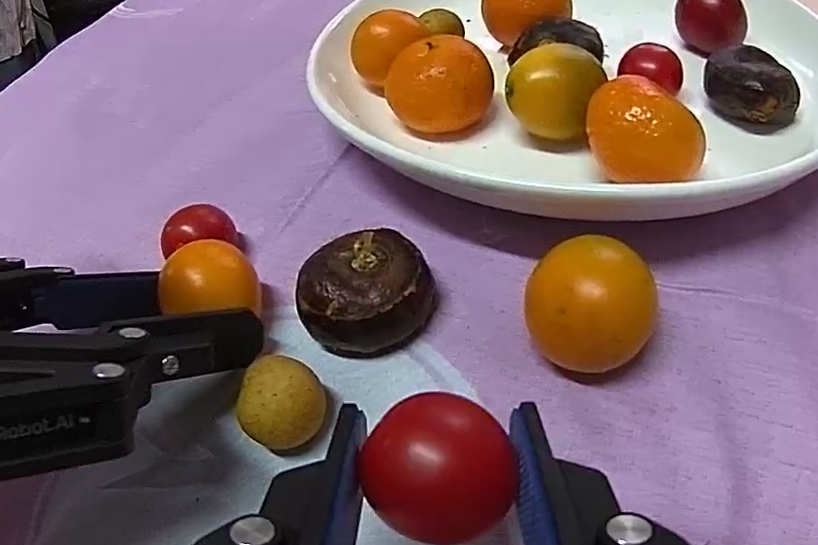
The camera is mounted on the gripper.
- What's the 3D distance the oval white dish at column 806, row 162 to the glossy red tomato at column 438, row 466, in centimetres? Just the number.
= 14.6
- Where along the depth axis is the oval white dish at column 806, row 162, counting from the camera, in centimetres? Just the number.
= 15.6
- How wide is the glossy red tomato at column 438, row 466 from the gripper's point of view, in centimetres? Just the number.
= 3.0
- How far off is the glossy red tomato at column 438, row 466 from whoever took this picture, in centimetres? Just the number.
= 10.0
